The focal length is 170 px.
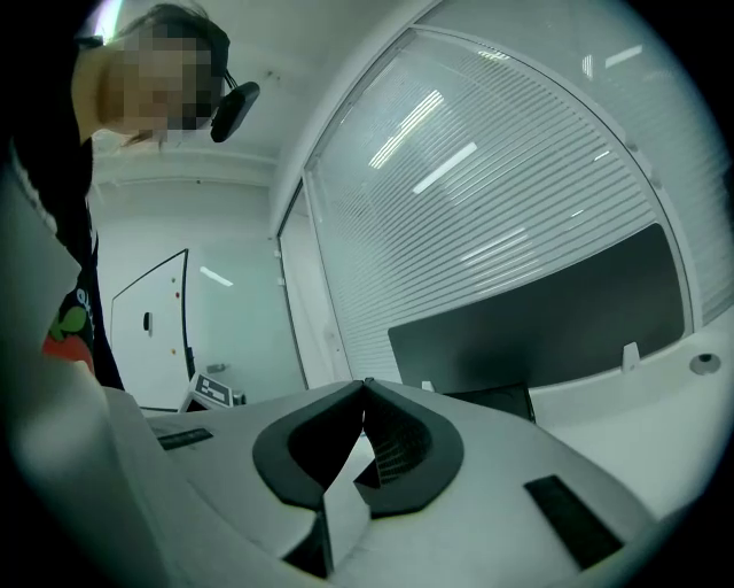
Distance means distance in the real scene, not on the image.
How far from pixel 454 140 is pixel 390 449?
63.7 centimetres

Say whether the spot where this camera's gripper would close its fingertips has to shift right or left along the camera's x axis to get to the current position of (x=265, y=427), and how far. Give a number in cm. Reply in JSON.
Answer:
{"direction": "left", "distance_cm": 3.2}

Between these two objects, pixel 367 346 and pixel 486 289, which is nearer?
pixel 486 289

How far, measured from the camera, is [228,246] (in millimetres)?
1361

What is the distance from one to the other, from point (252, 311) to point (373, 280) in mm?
1231

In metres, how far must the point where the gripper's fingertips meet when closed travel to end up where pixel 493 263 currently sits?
0.411

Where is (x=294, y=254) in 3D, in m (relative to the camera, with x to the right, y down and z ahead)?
(-0.648, -0.333, 1.431)

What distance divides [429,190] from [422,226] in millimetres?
114

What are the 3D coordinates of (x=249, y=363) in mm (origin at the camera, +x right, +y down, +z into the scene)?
(-967, 578, 1194)

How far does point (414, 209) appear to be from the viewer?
501 millimetres

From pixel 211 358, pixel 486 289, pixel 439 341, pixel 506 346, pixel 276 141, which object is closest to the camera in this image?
pixel 506 346

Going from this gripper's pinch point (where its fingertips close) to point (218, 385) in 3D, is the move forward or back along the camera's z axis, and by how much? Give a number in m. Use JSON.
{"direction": "forward", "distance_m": 0.076}

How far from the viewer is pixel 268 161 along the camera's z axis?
157.8cm

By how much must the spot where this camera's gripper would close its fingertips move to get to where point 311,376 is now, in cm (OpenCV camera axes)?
(-47.8, 66.1, 125.2)

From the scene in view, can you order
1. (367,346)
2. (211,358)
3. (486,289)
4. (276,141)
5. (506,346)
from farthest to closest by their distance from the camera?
(276,141) → (211,358) → (367,346) → (486,289) → (506,346)

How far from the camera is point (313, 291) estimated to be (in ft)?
4.007

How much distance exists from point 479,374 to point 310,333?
1.208 meters

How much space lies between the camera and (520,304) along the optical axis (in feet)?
0.949

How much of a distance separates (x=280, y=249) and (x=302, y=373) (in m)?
1.209

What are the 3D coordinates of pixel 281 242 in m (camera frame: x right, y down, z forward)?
(-0.880, -0.504, 1.620)

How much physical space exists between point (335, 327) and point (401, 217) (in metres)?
0.604

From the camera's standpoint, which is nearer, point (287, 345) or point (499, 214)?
point (499, 214)

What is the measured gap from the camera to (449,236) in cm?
43.5

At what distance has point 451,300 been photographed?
44.2 centimetres

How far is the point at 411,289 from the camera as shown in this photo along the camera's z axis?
0.535 metres

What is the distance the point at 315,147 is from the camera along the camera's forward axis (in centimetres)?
90.4

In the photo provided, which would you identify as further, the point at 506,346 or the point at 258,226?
the point at 258,226
